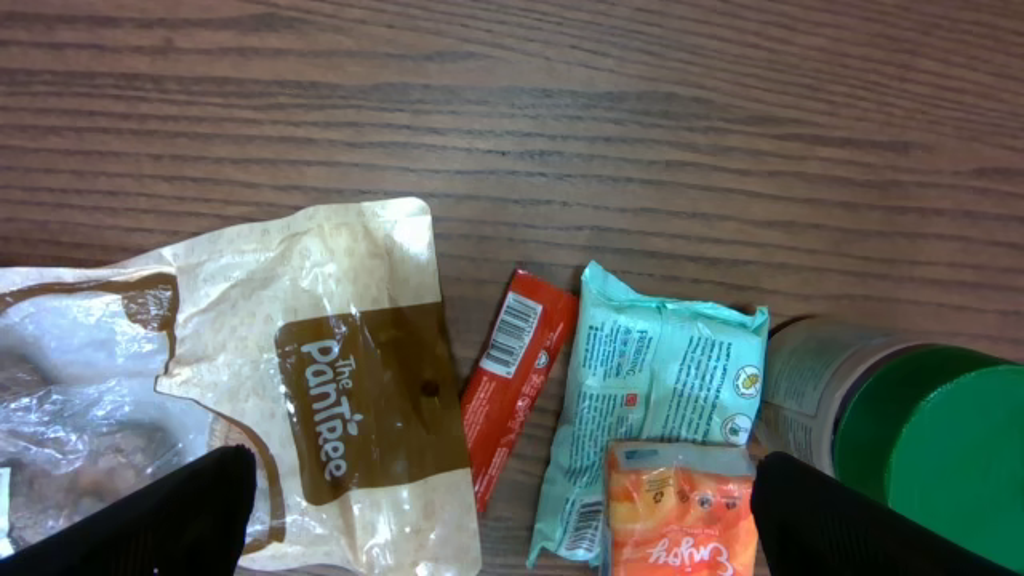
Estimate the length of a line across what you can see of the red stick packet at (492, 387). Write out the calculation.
Real size ≈ 2.8 cm
Edges: (472, 377), (531, 406)
Size in pixels = √((531 − 472)² + (406 − 377)²) = 66 px
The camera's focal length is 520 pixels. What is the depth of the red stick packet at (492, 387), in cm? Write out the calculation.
Distance = focal length × real size / size in pixels = 520 × 2.8 / 66 = 22.1 cm
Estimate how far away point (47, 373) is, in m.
0.194
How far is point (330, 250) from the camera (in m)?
0.202
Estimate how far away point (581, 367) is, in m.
0.200
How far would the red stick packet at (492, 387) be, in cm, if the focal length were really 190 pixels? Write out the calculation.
Distance = focal length × real size / size in pixels = 190 × 2.8 / 66 = 8.1 cm
